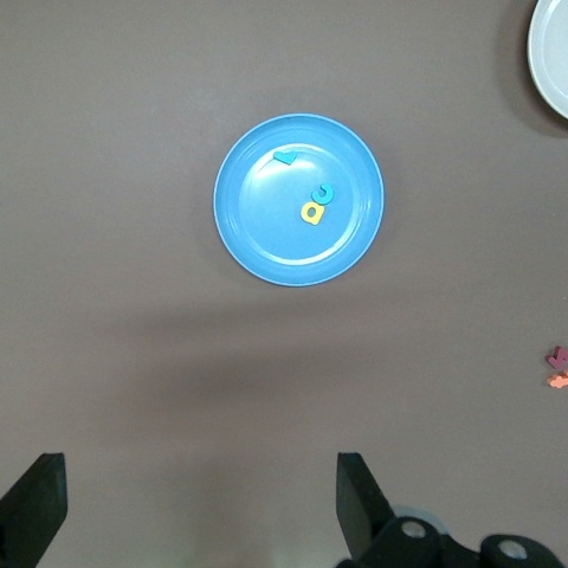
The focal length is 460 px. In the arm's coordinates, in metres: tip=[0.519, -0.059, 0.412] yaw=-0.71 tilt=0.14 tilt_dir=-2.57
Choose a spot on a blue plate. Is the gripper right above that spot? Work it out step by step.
Blue plate: at (297, 201)
Spot straight below the gripper: (236, 265)
Gap right in the picture ≈ 0.074 m
Gap up in the picture ≈ 0.077 m
Picture right, in the arm's axes = (cos(yaw), sin(yaw)) = (cos(-0.71), sin(-0.71)) = (0.758, -0.652)
Picture up, in the arm's axes = (-sin(yaw), cos(yaw)) = (0.652, 0.758)
Move = gap right * picture right + gap up * picture up = 0.074 * (0.758, -0.652) + 0.077 * (0.652, 0.758) = (0.106, 0.010) m
New position = tip + move = (0.519, -0.059) + (0.106, 0.010) = (0.625, -0.049) m
Length of the move = sqrt(0.106^2 + 0.010^2) = 0.106 m
Lined up (within 0.02 m)? 0.106 >= 0.02, so no
